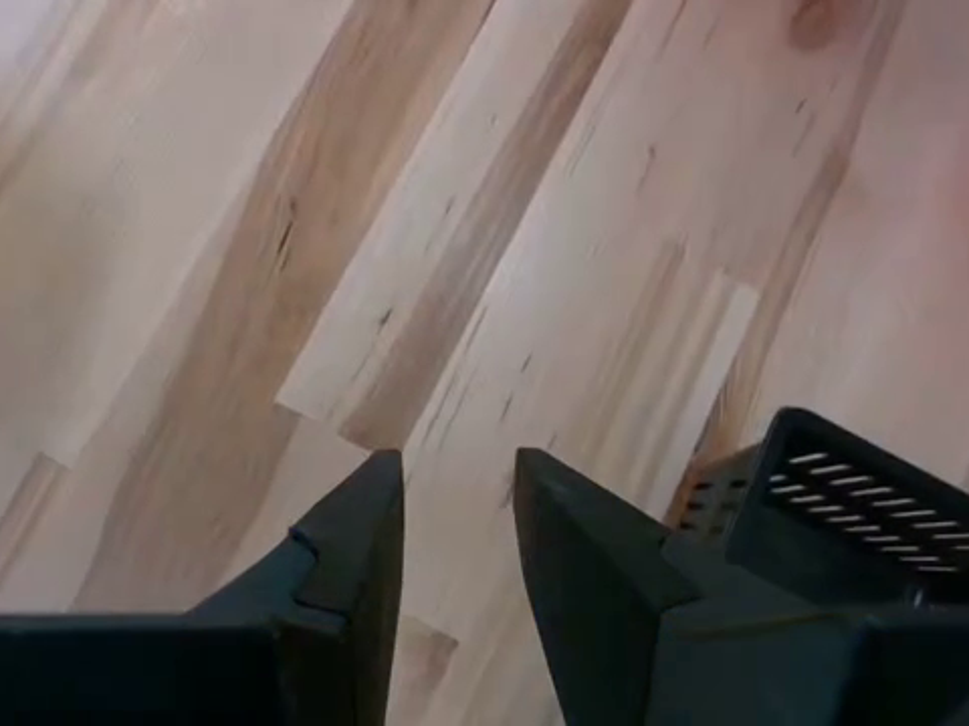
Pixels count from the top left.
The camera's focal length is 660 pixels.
You point straight at the black basket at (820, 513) after moving 12.3 cm right and 5.9 cm down.
Measured from the camera, the black basket is 20.8 cm away.
